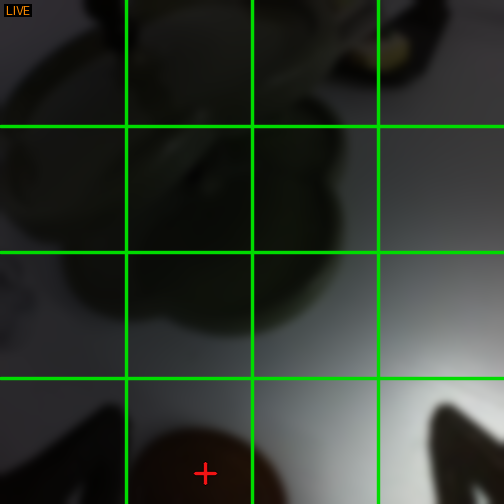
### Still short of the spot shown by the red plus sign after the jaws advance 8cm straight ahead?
No.

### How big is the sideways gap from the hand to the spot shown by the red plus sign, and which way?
Should be 4.7cm left.

